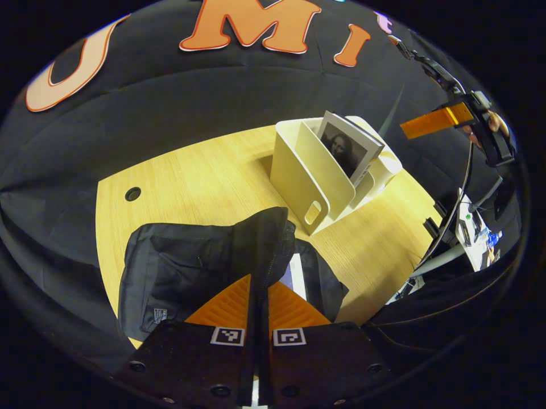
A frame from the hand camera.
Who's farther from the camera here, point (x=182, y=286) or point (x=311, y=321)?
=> point (x=182, y=286)
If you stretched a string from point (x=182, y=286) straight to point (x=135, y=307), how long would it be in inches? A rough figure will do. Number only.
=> 5
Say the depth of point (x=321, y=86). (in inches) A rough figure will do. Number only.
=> 22
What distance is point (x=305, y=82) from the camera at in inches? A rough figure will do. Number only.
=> 21
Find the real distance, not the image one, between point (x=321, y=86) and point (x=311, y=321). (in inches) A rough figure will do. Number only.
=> 31
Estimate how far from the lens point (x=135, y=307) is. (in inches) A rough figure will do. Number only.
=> 8
